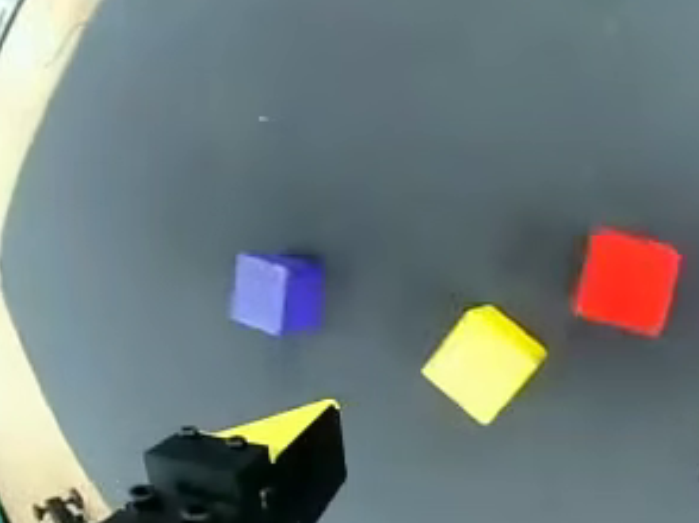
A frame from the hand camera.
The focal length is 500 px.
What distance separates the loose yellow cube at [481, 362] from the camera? Close to 16.8 cm.
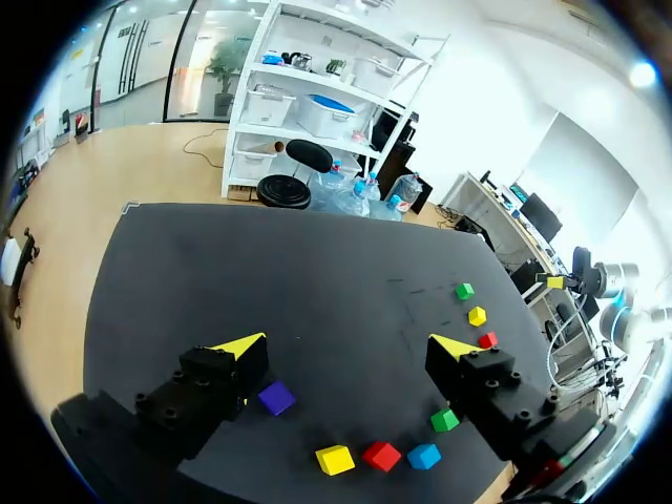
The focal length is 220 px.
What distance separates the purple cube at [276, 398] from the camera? Close to 18.8 cm.
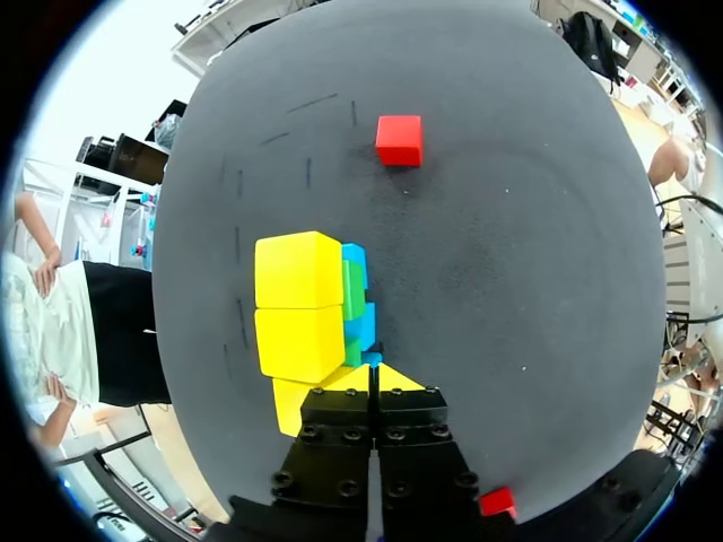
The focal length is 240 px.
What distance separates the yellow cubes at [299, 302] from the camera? Close to 8.8 cm.
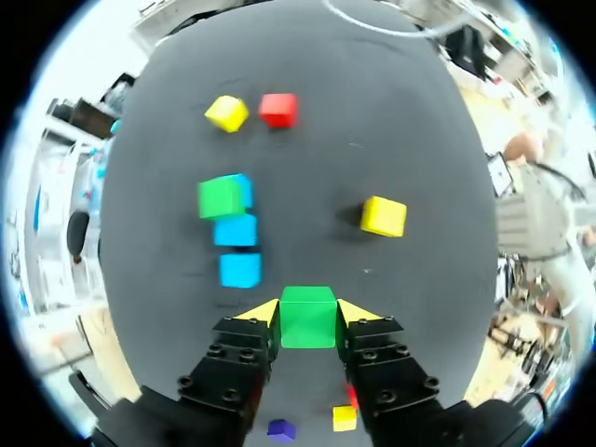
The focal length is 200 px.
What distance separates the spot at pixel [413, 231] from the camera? Close to 19.2 cm.
